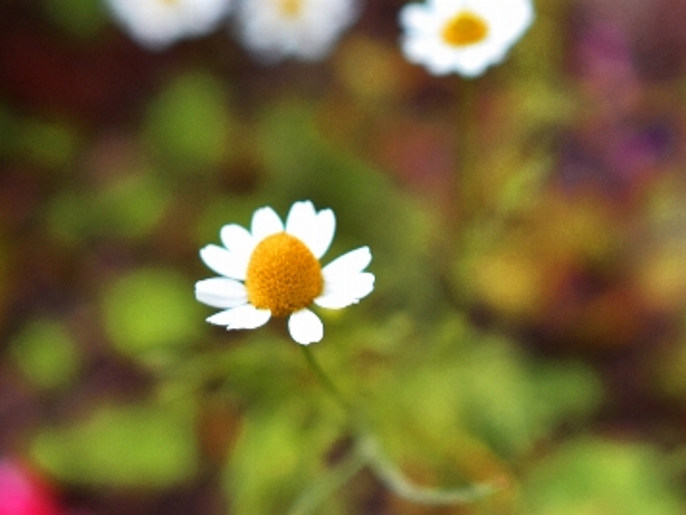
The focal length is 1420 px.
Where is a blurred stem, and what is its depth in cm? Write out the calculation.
Location: (385, 464)
Endpoints: (302, 348), (454, 504)
Span in the image = √((454 - 302)² + (504 - 348)²) = 218 px
True span ≈ 2.6 cm
Distance = focal length · true span / span in the image = 1420 · 2.6 / 218 = 16.9 cm
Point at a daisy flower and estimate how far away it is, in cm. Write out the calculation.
Location: (281, 271)
Endpoints: (196, 283), (367, 264)
Span in the image = √((367 - 196)² + (283 - 264)²) = 172 px
True span ≈ 1.9 cm
Distance = focal length · true span / span in the image = 1420 · 1.9 / 172 = 15.7 cm
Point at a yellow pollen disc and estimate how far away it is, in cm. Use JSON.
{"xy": [283, 275], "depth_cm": 15.2}
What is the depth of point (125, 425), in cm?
23.2
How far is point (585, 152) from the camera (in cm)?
24.1
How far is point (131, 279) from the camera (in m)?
0.24
